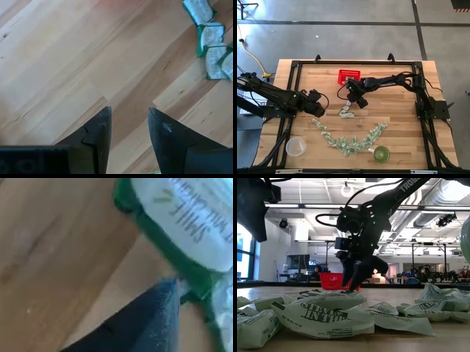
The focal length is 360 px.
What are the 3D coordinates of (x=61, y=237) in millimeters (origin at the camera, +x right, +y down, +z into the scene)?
(-16, -8, 115)

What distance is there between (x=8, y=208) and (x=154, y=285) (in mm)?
48

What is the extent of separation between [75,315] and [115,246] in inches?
0.93

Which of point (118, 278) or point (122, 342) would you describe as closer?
point (122, 342)

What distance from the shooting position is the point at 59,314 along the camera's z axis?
117 millimetres

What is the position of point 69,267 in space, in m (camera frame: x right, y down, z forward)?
(-0.013, 0.001, 0.116)

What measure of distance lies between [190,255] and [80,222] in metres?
0.04

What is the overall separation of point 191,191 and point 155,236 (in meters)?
0.02

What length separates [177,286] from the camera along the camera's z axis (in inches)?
4.10

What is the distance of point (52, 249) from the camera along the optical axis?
0.378 ft

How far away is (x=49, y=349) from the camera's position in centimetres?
11.7

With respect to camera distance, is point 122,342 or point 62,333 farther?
point 62,333

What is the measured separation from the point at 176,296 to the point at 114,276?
0.02 meters

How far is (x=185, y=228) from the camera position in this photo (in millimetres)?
110

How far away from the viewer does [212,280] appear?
0.11 m

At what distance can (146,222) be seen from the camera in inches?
4.43

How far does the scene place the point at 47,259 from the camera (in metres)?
0.12

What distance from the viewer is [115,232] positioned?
0.11 meters

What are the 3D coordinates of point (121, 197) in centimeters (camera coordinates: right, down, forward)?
(0.2, -2.1, 11.3)

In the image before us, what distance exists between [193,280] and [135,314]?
0.113 ft
